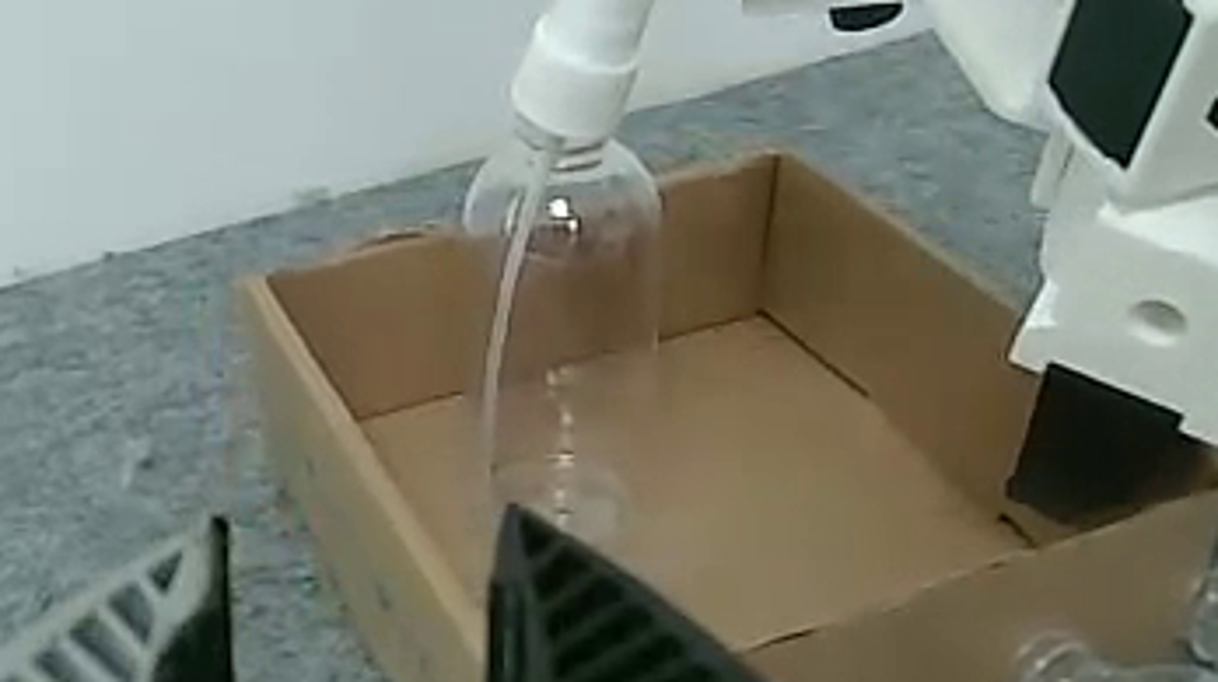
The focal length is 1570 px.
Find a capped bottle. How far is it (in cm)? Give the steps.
Location: (565, 229)
Edges: (463, 227), (659, 231)
Span in pixels = sqrt((659 - 463)^2 + (231 - 227)^2) = 196 px
Physical span: about 4.1 cm
Distance = focal length * physical span / span in pixels = 1570 * 4.1 / 196 = 32.8 cm
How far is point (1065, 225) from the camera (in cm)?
28.9
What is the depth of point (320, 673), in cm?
34.0
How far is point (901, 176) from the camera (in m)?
0.52
